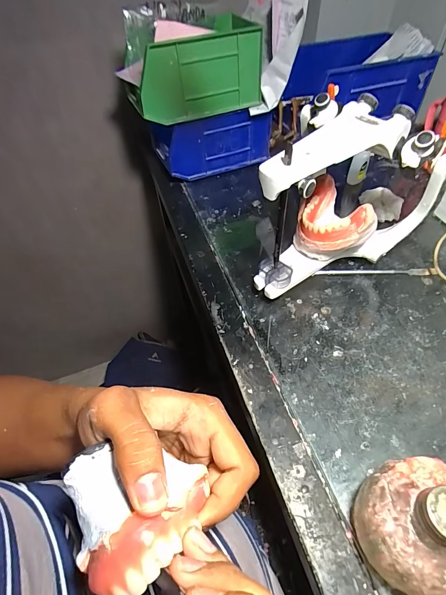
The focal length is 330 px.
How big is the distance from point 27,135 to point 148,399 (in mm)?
623

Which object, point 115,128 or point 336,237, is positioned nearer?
point 336,237

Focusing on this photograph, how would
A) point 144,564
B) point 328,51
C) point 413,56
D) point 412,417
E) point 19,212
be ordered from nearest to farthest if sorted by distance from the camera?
point 144,564, point 412,417, point 413,56, point 328,51, point 19,212

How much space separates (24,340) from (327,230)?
922 mm

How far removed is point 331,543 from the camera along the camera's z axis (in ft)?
0.727

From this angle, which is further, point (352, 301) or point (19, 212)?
point (19, 212)

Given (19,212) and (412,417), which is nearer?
(412,417)

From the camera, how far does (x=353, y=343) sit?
322 millimetres

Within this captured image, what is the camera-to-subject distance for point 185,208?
47.8 centimetres

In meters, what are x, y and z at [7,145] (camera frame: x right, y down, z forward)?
(-0.392, -0.275, 0.637)

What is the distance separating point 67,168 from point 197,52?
394 mm

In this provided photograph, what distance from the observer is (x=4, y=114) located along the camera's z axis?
1.927 ft

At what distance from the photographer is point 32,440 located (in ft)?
0.925

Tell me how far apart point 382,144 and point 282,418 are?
25.7 centimetres

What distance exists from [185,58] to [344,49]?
314mm

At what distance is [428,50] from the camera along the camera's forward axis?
1.594 feet

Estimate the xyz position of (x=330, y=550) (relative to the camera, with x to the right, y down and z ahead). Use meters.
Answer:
(0.076, 0.178, 0.219)

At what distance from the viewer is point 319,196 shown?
13.87 inches

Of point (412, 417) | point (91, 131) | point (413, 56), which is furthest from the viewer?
point (91, 131)

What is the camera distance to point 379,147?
0.299 meters

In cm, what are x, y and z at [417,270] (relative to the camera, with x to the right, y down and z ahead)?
(22.5, -3.0, 37.5)

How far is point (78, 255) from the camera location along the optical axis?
0.869 metres

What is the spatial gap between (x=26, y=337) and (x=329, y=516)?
0.950m
